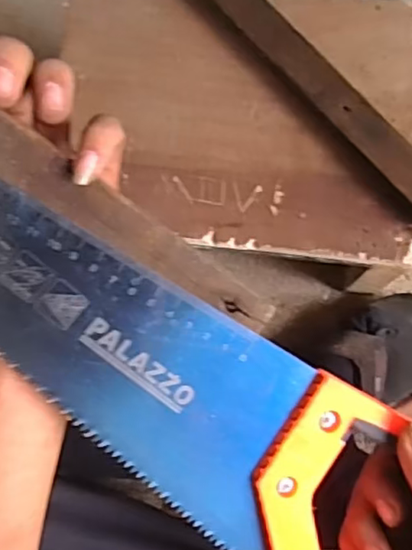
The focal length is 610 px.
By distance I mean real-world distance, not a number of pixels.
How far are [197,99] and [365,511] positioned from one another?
35.1 centimetres

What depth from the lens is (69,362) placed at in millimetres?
269

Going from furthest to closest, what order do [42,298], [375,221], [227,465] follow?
1. [375,221]
2. [227,465]
3. [42,298]

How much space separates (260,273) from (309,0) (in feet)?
0.97

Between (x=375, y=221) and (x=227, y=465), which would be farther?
(x=375, y=221)

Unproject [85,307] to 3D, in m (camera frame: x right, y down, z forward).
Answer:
(-0.053, 0.015, 0.265)

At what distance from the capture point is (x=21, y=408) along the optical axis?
27.9cm

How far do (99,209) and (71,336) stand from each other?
2.24 inches

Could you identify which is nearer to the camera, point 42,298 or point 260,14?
point 42,298

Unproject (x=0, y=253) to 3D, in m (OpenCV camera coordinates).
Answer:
(-0.086, -0.009, 0.253)

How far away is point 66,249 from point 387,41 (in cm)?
37.9

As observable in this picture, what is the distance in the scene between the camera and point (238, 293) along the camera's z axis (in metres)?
0.28

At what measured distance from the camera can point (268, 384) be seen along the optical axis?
0.953 feet

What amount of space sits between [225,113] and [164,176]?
0.241 feet

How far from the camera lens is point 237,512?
29.9cm

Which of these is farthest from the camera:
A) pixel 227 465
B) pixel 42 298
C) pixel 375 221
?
pixel 375 221

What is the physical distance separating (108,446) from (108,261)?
0.09 meters

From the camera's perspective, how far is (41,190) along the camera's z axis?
25.4 cm

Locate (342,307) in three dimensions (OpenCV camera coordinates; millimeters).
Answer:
(150, 36, 673)

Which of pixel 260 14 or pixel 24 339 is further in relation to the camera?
pixel 260 14

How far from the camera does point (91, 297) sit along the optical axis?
0.27m

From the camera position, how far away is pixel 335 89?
489 mm

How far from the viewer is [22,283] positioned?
258mm
